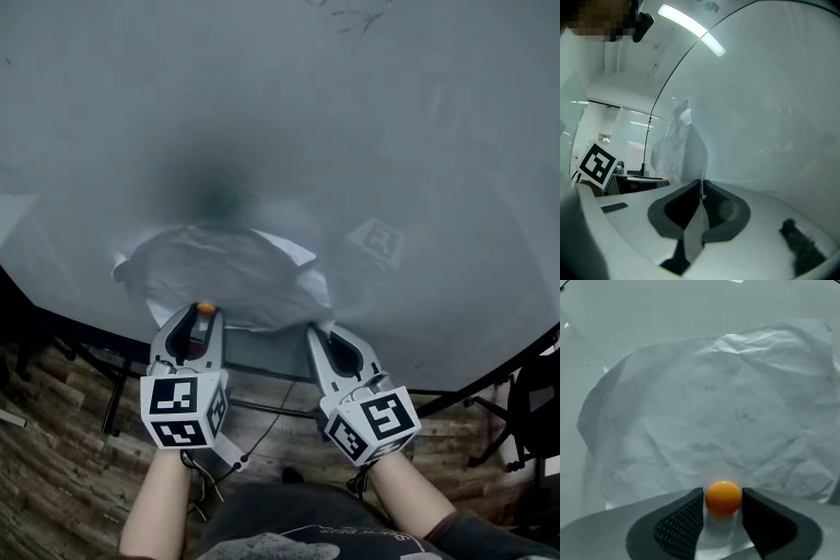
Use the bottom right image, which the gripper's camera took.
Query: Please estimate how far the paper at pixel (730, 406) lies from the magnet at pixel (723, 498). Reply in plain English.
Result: Around 0.079m.
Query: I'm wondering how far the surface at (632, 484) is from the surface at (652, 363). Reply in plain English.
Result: approx 0.111m
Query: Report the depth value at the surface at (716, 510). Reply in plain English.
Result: Roughly 0.096m.
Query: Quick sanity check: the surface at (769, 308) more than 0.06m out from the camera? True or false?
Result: true
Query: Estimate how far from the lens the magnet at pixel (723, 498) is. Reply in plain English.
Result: 0.098m, roughly.
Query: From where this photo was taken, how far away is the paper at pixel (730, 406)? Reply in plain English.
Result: Roughly 0.112m from the viewpoint.
